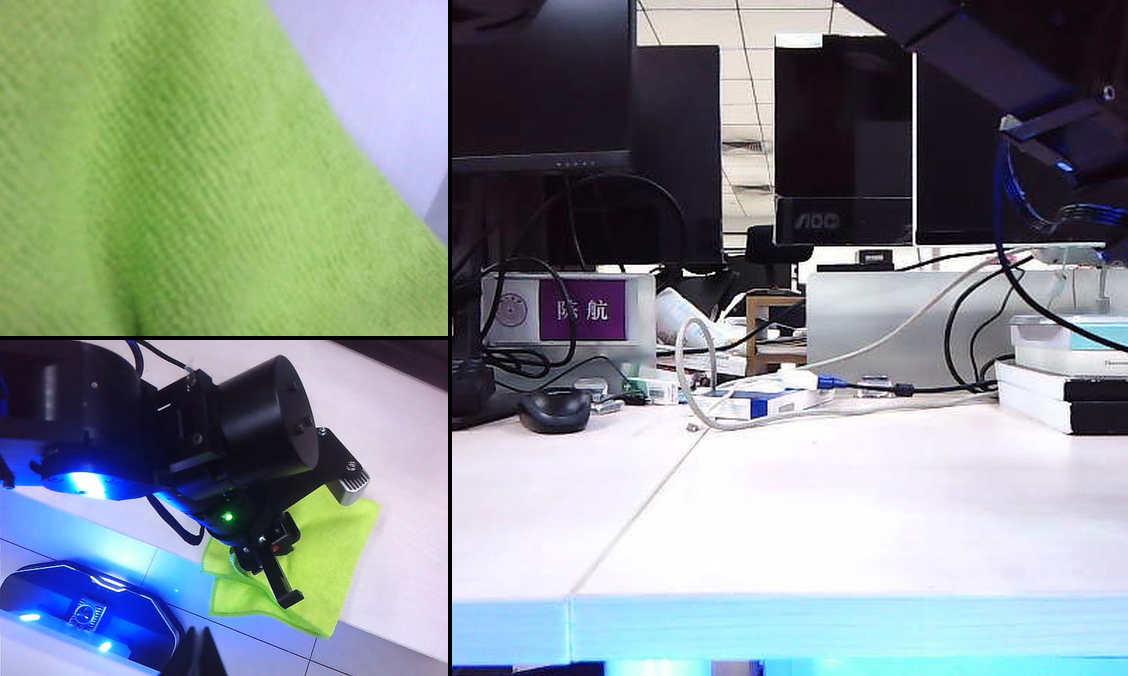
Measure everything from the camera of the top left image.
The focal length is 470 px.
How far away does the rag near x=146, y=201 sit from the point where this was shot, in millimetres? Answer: 89 millimetres
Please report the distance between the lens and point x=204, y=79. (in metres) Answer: 0.094 metres
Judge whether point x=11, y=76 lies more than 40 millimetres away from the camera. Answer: yep
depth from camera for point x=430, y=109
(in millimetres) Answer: 162 millimetres
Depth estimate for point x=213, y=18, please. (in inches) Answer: 3.8 inches
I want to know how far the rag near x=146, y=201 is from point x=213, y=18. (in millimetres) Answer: 39 millimetres
